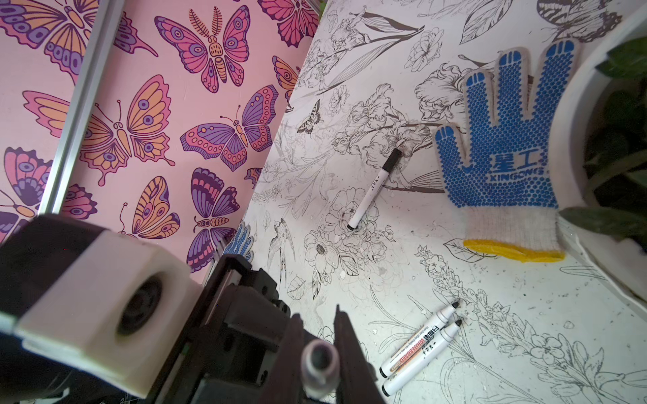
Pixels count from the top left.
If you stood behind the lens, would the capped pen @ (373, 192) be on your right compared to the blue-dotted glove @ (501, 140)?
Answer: No.
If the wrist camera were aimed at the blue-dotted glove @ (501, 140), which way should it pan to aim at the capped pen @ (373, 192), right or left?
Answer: Left.
